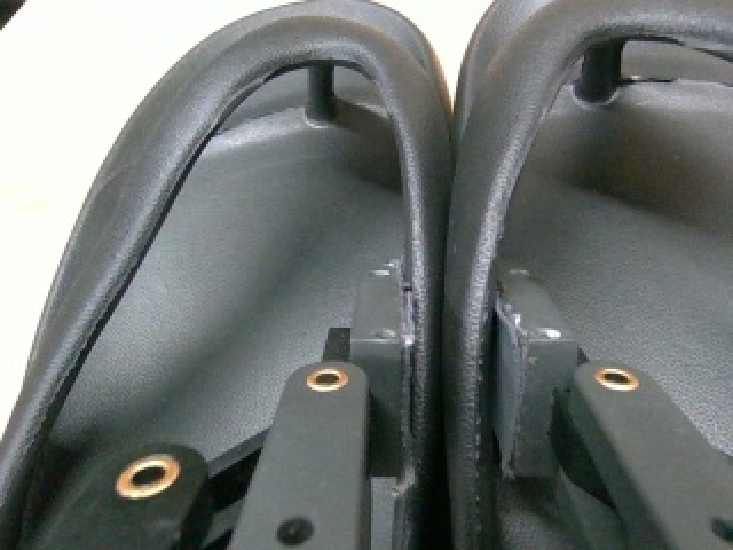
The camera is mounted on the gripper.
**Where along the depth axis is the surface at (113, 413), counting from the camera in centimeters? No need to be exact.**
17 cm

**Depth of the surface at (722, 333) from the viewer in centimeters? No need to be exact.**
11 cm

**How far does the camera sit from the surface at (53, 156) in centimeters? No need to be exact.**
28 cm

**For this image, is the surface at (527, 209) less than 26 cm away from the camera?**
yes

